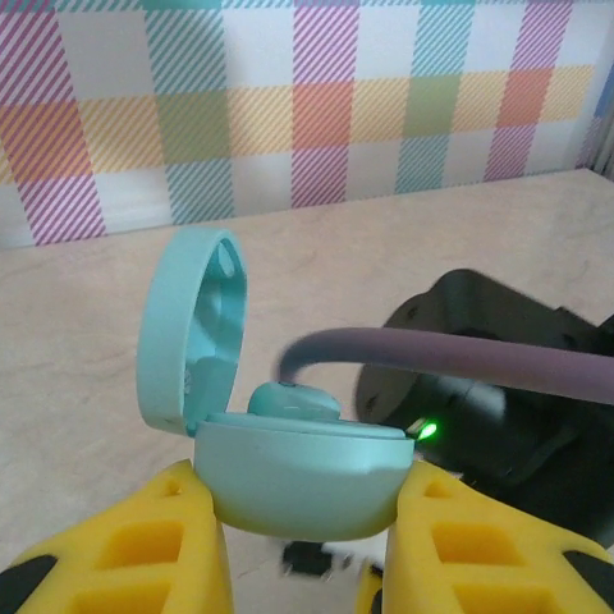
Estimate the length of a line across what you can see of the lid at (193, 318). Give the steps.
True size: about 3.7 cm
Edges: (176, 433), (207, 228)
Apparent size = sqrt((207 - 176)^2 + (433 - 228)^2) = 207 px
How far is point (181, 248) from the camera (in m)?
0.088
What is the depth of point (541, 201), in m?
0.779
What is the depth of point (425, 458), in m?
0.183
